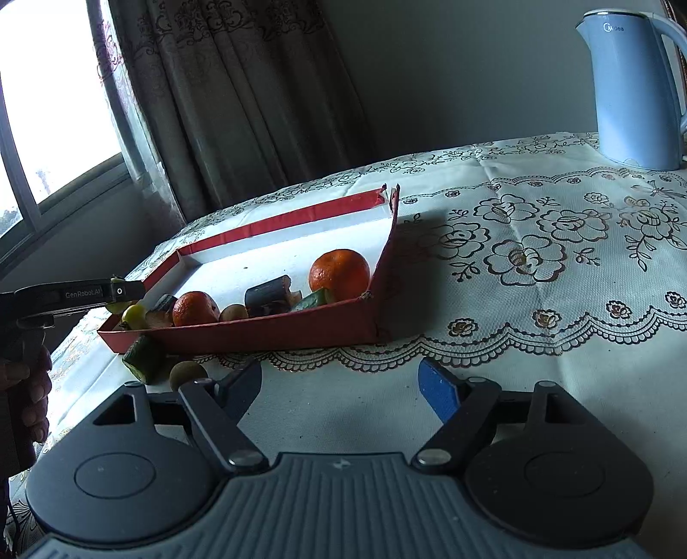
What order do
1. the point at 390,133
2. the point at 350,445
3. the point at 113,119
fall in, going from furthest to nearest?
the point at 390,133 → the point at 113,119 → the point at 350,445

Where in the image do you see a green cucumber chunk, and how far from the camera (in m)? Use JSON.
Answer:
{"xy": [142, 359], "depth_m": 0.227}

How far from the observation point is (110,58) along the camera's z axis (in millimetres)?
558

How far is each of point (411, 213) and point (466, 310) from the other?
0.176m

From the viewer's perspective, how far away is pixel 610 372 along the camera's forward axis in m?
0.112

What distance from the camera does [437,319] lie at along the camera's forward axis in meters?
0.192

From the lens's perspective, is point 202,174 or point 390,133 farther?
point 390,133

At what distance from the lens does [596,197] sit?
0.801 feet

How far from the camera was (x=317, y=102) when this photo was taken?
41.26 inches

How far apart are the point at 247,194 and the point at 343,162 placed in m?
0.461

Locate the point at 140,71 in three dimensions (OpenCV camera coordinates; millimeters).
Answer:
(-527, -568, 583)

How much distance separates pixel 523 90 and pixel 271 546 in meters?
1.163

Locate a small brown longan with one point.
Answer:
[187, 374]

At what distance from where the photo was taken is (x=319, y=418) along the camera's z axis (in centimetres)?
15.9

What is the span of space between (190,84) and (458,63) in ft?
2.784

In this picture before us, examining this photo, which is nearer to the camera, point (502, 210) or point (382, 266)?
point (382, 266)

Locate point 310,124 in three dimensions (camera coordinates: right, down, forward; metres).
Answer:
(-0.108, -0.581, 1.055)

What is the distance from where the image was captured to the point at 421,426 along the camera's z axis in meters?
0.136

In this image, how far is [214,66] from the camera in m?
0.723

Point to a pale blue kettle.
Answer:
(631,86)
